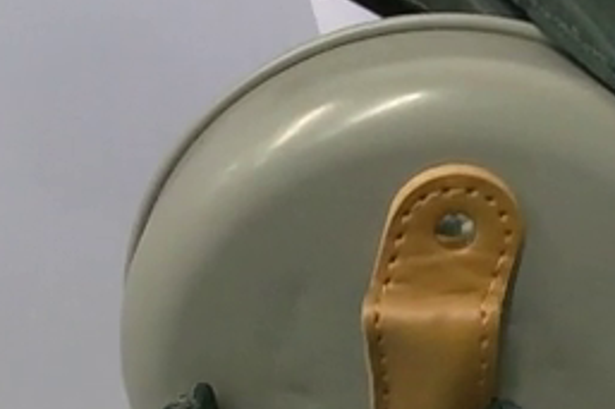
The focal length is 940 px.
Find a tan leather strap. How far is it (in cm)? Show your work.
Pixel: (439, 374)
Opposite edges: (370, 368), (496, 382)
Size in pixels = √((496 - 370)² + (382 - 368)²) = 127 px
Actual size ≈ 1.9 cm
Distance = focal length × actual size / size in pixels = 940 × 1.9 / 127 = 14.1 cm
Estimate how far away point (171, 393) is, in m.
0.147
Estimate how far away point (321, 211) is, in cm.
13.3
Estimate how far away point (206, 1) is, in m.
0.839
